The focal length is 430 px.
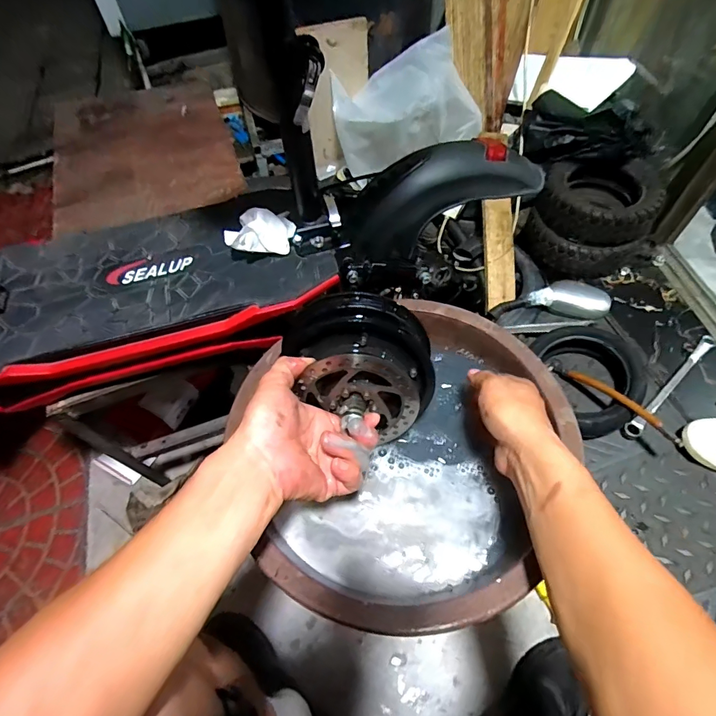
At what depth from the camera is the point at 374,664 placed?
0.71 meters

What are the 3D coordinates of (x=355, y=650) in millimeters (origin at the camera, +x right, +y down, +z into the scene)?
(-4, 494, 723)

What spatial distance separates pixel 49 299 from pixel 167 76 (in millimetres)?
1234

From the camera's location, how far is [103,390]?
576mm

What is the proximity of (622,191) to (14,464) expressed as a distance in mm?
1528

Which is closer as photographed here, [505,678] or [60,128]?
[505,678]

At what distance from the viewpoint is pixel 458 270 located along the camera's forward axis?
1.05 m

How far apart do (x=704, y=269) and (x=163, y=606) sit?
129.5 centimetres

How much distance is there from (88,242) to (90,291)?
3.72 inches

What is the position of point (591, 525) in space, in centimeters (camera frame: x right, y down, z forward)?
(17.0, 12.2, 31.2)

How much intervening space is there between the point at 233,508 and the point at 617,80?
1.25 m

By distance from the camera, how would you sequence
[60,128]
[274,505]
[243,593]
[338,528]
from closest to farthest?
1. [274,505]
2. [338,528]
3. [243,593]
4. [60,128]

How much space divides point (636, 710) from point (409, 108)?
3.887 ft

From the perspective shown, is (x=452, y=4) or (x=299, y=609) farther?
(x=452, y=4)

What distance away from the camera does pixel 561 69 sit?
1095 millimetres

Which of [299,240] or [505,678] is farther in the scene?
[505,678]

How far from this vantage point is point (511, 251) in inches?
40.60

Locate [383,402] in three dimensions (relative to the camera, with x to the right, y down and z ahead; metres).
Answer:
(0.027, 0.047, 0.460)

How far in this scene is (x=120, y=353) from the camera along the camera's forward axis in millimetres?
520

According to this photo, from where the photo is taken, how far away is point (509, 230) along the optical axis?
3.398ft

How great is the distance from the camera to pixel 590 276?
1031mm

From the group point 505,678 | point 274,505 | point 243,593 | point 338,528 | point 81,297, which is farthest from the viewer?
point 243,593

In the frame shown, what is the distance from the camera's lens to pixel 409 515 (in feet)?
1.54
